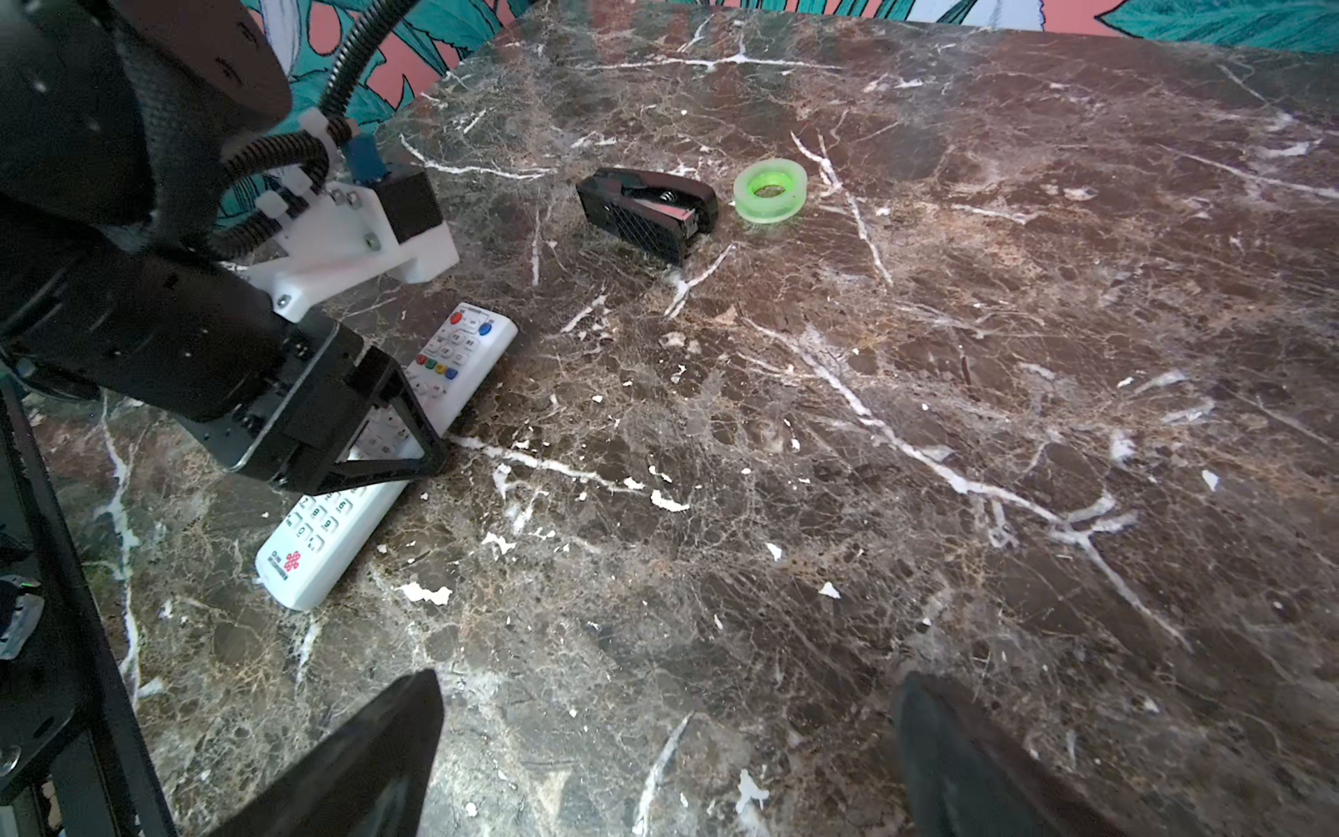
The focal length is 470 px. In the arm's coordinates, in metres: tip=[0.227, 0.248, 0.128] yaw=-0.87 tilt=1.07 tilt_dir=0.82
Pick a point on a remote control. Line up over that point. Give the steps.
Remote control: at (462, 340)
Spot straight below the gripper: (719, 734)
Error right in the image ≈ -0.143 m
Error up in the image ≈ 0.199 m
Image right, in the arm's axes = (cos(yaw), sin(yaw)) = (cos(-0.87), sin(-0.87)) = (0.645, -0.764)
Image up, in the arm's axes = (-sin(yaw), cos(yaw)) = (0.764, 0.645)
Move = error right · image right + error up · image up = -0.143 · (0.645, -0.764) + 0.199 · (0.764, 0.645) = (0.060, 0.238) m
New position = tip + move = (0.227, 0.248) + (0.060, 0.238) = (0.287, 0.486) m
Distance to move = √(0.060² + 0.238²) = 0.245 m
Lined up before the move (within 0.02 m)? 0.245 ≥ 0.02, so no
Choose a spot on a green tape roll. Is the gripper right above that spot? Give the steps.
Green tape roll: at (768, 189)
Spot straight below the gripper: (719, 734)
Error right in the image ≈ 0.061 m
Error up in the image ≈ 0.314 m
Image right, in the arm's axes = (cos(yaw), sin(yaw)) = (cos(-0.87), sin(-0.87)) = (0.645, -0.764)
Image up, in the arm's axes = (-sin(yaw), cos(yaw)) = (0.764, 0.645)
Move = error right · image right + error up · image up = 0.061 · (0.645, -0.764) + 0.314 · (0.764, 0.645) = (0.279, 0.156) m
New position = tip + move = (0.227, 0.248) + (0.279, 0.156) = (0.506, 0.404) m
Distance to move = √(0.279² + 0.156²) = 0.320 m
Lined up (within 0.02 m)? 0.320 ≥ 0.02, so no
